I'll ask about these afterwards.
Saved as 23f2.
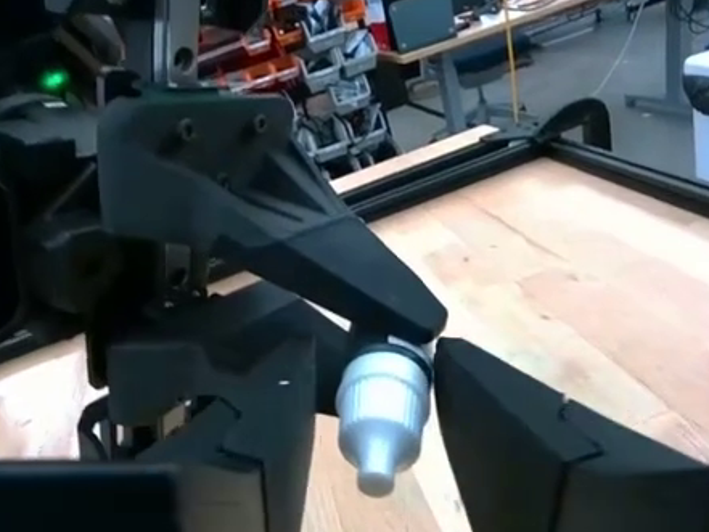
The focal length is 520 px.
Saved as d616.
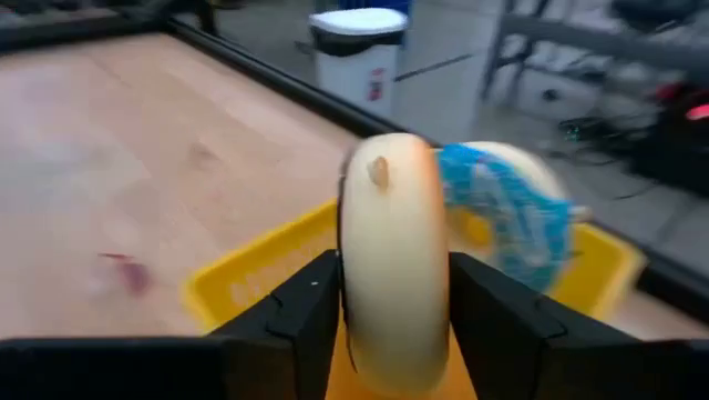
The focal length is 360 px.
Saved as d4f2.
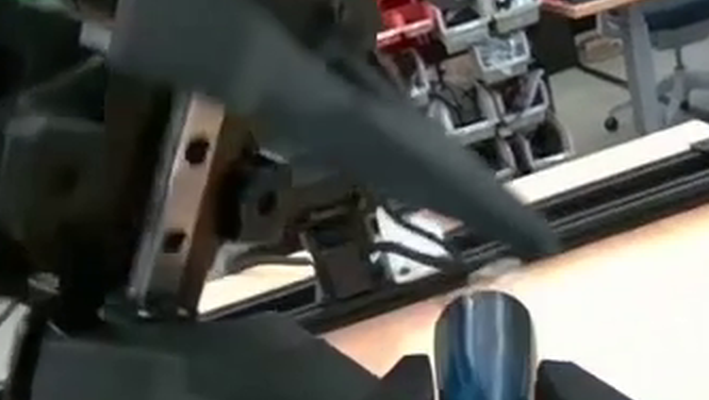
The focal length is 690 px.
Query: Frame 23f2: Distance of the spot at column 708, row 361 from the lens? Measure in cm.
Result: 31.0
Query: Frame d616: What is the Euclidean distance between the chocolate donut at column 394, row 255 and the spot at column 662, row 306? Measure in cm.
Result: 20.1
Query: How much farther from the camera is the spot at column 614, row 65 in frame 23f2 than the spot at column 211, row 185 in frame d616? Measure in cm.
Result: 325.9
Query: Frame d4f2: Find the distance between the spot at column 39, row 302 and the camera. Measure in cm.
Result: 14.0
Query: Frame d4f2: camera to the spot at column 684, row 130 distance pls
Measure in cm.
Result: 66.2
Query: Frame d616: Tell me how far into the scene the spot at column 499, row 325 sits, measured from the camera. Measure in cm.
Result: 7.2
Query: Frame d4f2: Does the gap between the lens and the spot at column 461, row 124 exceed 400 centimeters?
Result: No
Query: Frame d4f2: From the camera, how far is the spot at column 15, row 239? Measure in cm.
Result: 13.3
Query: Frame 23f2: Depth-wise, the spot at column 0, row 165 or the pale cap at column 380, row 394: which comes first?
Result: pale cap at column 380, row 394
